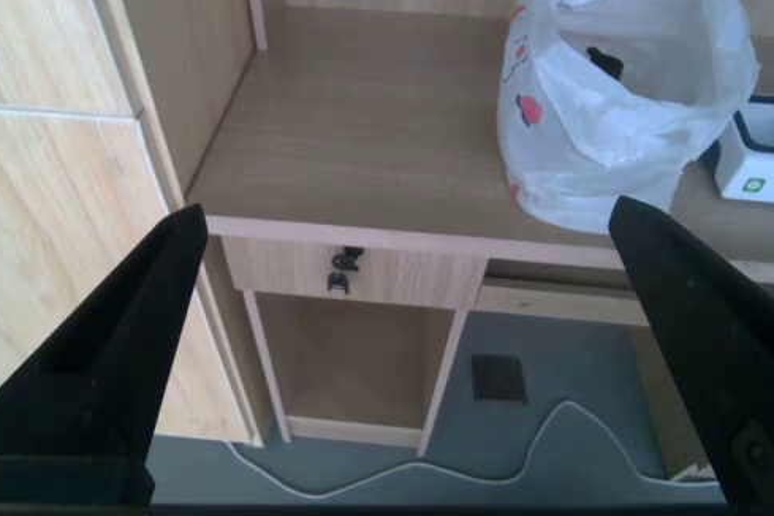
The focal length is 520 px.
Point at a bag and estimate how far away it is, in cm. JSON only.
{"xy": [629, 97], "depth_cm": 39.4}
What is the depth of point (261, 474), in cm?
100.7
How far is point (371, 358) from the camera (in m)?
1.035
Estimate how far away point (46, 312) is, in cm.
68.5
